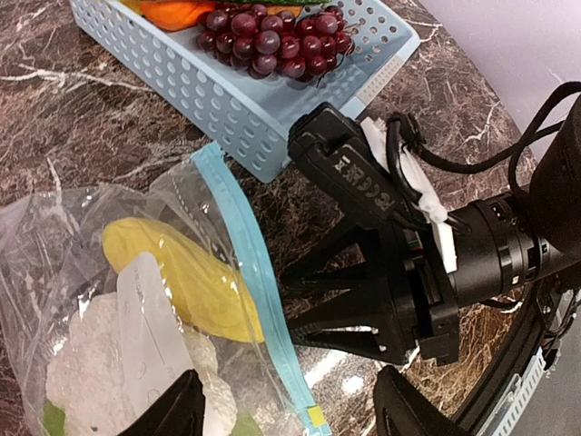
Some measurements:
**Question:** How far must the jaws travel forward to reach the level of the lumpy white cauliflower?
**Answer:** 0.6 inches

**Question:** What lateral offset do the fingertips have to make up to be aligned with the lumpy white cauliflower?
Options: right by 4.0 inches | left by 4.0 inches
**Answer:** left by 4.0 inches

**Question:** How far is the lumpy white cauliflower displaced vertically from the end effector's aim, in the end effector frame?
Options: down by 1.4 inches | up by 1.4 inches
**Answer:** down by 1.4 inches

